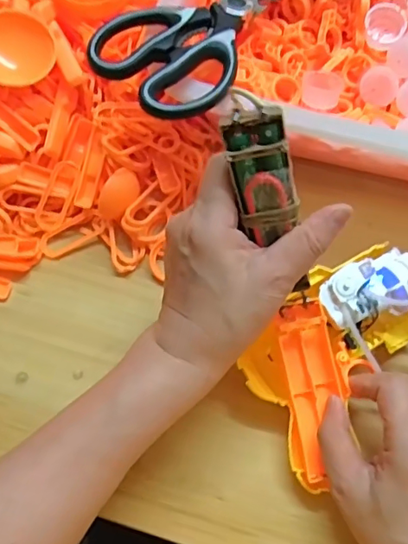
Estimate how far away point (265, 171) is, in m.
0.27
